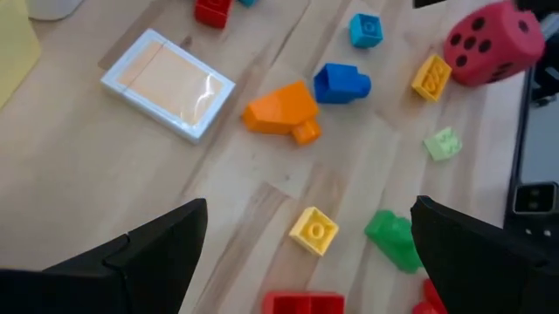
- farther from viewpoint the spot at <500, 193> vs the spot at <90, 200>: the spot at <500, 193>
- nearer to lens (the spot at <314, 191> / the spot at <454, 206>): the spot at <314, 191>
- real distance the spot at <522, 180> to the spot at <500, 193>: 2.2 in
